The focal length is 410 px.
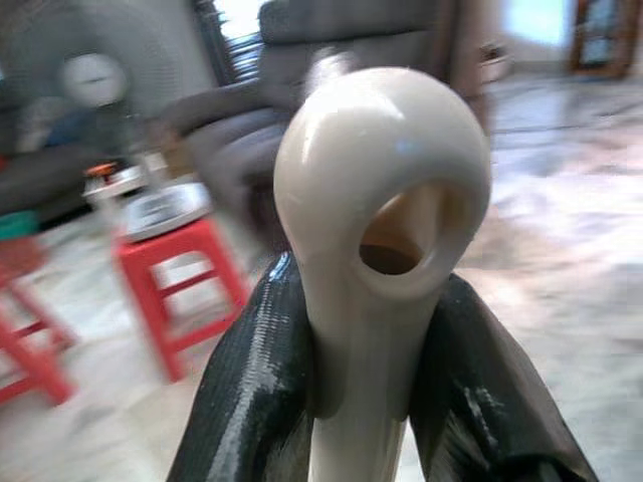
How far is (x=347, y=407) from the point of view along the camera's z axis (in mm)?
76

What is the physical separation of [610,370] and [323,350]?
3.501 feet

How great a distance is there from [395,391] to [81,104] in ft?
3.32

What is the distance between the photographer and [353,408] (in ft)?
0.25

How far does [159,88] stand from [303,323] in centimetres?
103.0

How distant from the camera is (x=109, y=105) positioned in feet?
2.93

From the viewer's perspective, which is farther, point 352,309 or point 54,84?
point 54,84

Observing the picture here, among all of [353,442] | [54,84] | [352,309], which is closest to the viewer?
[352,309]

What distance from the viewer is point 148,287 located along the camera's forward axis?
1.03 metres

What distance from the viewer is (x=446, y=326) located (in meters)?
0.07

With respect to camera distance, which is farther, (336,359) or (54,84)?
(54,84)

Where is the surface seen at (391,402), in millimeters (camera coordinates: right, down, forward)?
(12, 31, 77)

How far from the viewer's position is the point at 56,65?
854mm

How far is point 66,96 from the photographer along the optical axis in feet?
2.84

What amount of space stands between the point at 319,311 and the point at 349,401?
22 mm

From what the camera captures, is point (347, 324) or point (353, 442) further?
point (353, 442)

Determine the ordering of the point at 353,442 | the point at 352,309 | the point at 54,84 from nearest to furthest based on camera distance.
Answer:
the point at 352,309, the point at 353,442, the point at 54,84

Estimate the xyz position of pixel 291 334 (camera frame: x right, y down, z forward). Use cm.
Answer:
(-0.5, 1.5, 6.4)

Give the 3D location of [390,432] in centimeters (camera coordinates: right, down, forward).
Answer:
(1.3, 4.0, 8.5)

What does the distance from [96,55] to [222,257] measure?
0.53 meters

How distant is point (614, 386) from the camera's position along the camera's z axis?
2.835ft

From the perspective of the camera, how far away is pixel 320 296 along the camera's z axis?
0.06m

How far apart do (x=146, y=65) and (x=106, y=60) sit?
78 millimetres
